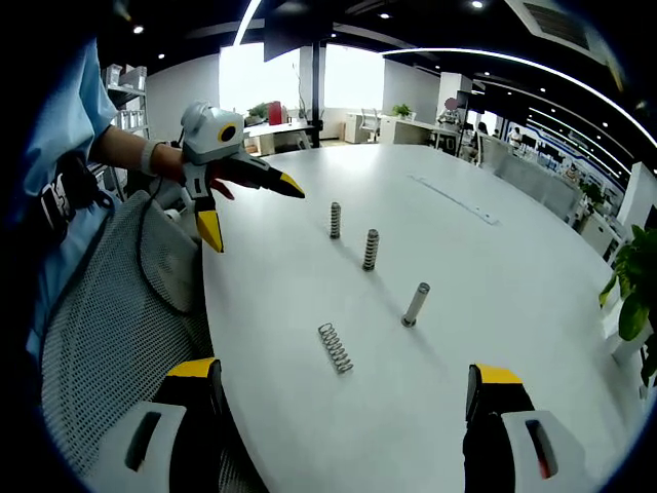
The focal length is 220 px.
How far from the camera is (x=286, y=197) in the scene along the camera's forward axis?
17.90 inches

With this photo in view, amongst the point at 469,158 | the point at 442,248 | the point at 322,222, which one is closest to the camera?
the point at 442,248

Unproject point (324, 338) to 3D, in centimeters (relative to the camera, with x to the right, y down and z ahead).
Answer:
(-1.4, 7.6, 21.1)

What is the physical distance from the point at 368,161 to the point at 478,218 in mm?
426

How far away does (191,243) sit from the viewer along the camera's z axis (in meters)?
0.31

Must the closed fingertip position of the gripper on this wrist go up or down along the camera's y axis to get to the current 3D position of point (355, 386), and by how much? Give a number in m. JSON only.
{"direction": "down", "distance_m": 0.051}

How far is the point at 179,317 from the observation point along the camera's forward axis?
0.701ft

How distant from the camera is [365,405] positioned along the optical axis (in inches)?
6.39

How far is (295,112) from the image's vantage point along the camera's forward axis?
11.194 ft

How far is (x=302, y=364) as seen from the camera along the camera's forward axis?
192 mm

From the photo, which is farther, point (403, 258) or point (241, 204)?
point (241, 204)

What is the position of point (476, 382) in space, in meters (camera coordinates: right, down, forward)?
(0.064, 0.056, 0.075)

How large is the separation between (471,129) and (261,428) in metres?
4.32

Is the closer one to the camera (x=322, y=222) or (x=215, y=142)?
(x=215, y=142)

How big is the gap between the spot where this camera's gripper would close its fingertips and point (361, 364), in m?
0.08

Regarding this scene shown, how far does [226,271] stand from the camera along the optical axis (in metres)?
0.28

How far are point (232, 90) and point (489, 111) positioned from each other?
4.30 m

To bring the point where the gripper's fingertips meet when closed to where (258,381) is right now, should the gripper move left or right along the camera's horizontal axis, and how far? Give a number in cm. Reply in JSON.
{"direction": "left", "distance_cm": 8.0}

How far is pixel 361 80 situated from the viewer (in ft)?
11.72

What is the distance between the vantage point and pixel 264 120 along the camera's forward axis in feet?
9.16

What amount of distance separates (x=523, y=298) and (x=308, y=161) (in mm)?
703

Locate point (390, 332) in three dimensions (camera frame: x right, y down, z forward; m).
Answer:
(0.056, 0.075, 0.221)

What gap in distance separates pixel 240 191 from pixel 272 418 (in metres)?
0.50

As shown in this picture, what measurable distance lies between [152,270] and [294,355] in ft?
0.70

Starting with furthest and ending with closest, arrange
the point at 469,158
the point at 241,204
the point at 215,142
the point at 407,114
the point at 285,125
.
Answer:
the point at 407,114 > the point at 469,158 > the point at 285,125 > the point at 241,204 > the point at 215,142

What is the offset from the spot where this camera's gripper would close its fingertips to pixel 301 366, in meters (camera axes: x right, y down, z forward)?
(-0.040, 0.037, 0.064)

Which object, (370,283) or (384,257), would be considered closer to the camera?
(370,283)
